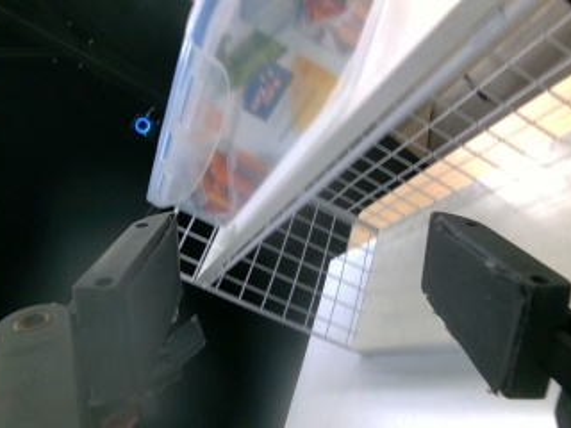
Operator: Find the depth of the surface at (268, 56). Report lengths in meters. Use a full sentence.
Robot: The range from the camera to the surface at (268, 56) is 0.157 m.
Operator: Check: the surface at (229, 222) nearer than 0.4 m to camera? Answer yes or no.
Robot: yes
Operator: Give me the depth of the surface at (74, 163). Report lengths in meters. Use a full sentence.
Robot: Along the camera's viewing axis, the surface at (74, 163) is 1.379 m out.
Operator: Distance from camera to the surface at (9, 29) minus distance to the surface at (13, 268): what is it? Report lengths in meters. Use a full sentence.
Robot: Subtracting the depth of the surface at (13, 268) from that of the surface at (9, 29) gives 0.222 m.
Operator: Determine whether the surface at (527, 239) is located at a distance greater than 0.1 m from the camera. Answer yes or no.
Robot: yes
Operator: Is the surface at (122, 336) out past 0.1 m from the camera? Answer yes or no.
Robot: no
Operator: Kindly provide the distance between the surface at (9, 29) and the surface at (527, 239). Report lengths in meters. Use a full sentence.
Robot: Taking depth into account, the surface at (9, 29) and the surface at (527, 239) are 1.775 m apart.
